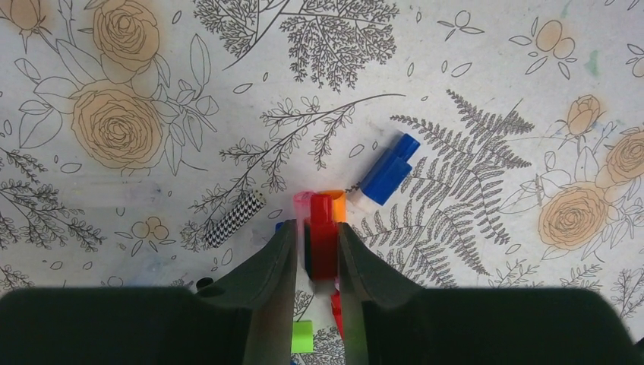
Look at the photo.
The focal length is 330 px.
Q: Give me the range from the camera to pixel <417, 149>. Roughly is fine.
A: About 0.16 m.
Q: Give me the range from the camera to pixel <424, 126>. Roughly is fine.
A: About 0.16 m.
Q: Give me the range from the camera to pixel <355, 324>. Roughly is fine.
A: About 0.08 m.
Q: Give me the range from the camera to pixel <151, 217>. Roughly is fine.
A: About 0.16 m.
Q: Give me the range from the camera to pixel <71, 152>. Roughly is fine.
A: About 0.15 m.
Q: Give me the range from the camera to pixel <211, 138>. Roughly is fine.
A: About 0.15 m.
